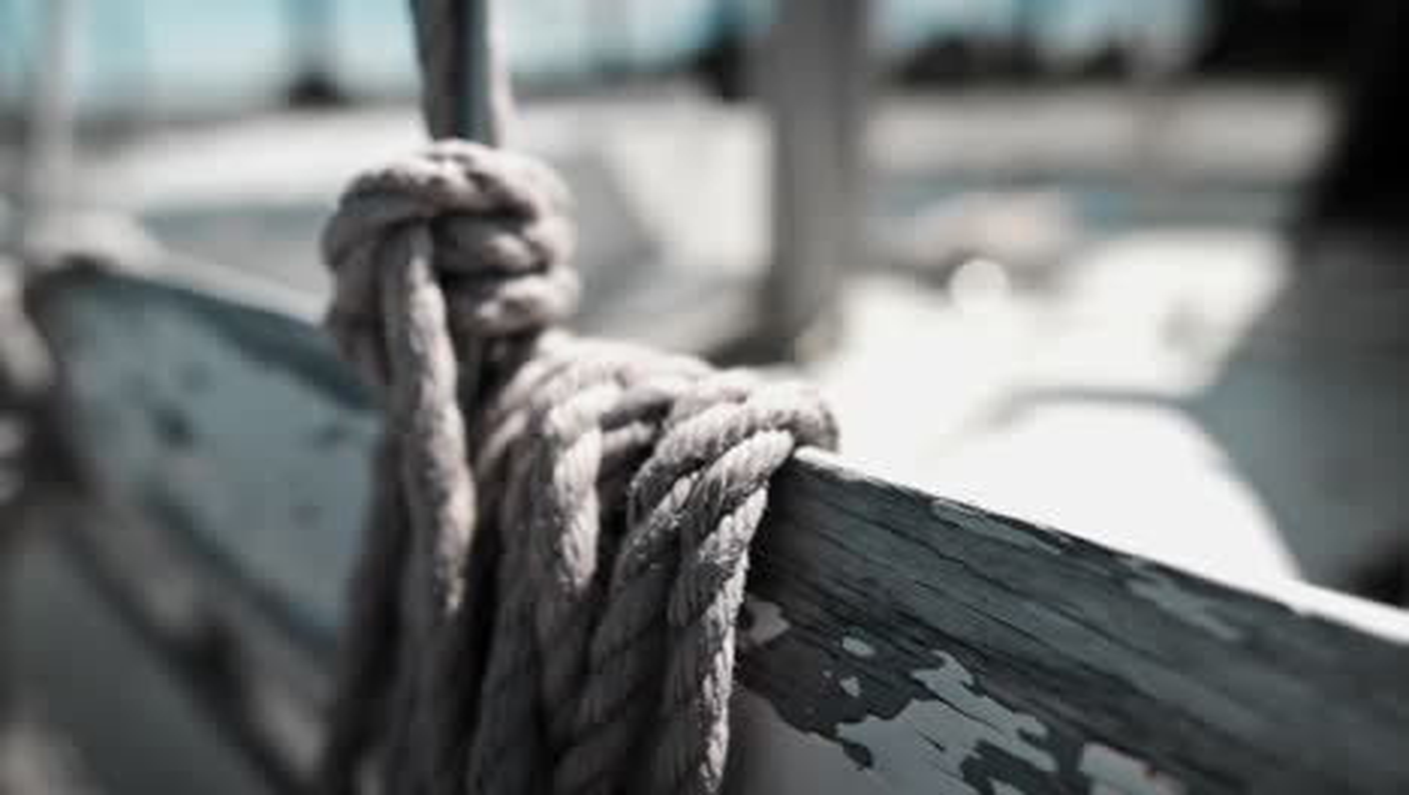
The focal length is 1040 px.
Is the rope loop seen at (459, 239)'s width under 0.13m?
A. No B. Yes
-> B. Yes
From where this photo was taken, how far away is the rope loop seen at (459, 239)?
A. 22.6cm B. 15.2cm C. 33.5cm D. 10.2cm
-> C. 33.5cm
